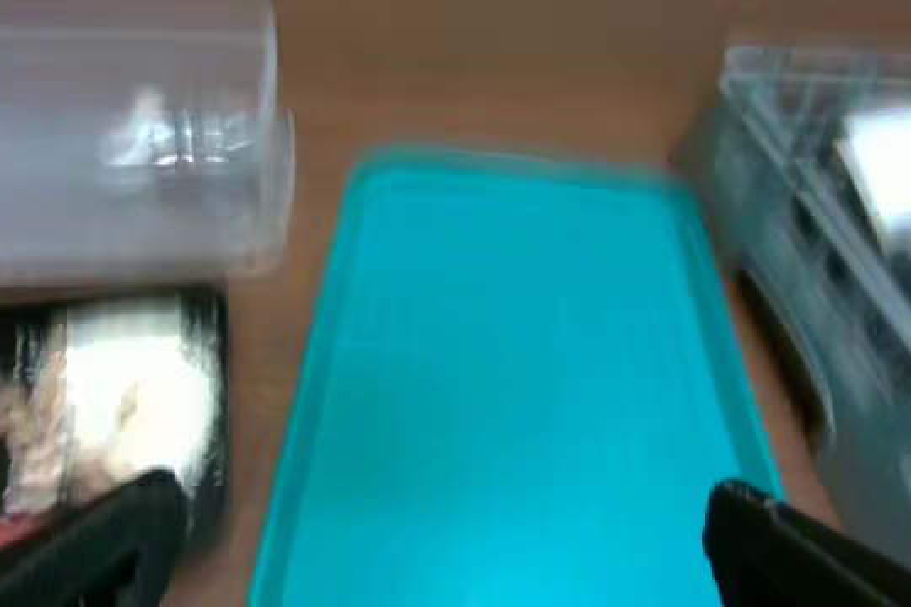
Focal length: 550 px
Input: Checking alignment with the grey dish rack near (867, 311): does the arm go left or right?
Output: Confirmed: right.
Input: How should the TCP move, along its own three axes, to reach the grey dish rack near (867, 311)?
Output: Move 25.8 centimetres to the right, 7.7 centimetres down and 22.7 centimetres forward.
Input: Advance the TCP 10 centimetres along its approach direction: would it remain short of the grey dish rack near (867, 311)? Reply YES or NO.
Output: YES
